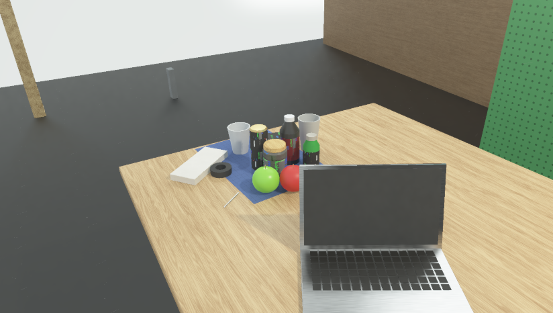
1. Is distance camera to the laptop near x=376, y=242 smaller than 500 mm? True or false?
False.
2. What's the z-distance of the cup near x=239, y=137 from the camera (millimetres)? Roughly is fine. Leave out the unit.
1273
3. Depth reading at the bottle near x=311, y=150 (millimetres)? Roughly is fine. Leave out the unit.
1164
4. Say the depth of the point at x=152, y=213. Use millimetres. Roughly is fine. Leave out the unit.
1032
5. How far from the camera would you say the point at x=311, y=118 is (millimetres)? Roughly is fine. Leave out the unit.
1317
